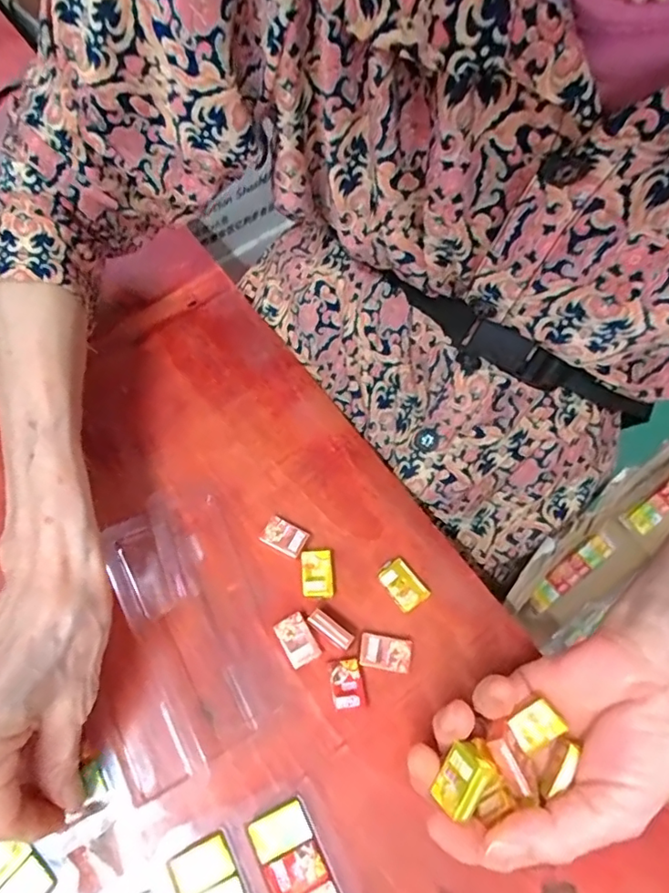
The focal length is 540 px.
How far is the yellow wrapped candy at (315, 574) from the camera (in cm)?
29.9
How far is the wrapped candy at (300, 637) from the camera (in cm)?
28.7
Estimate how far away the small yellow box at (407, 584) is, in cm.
29.5
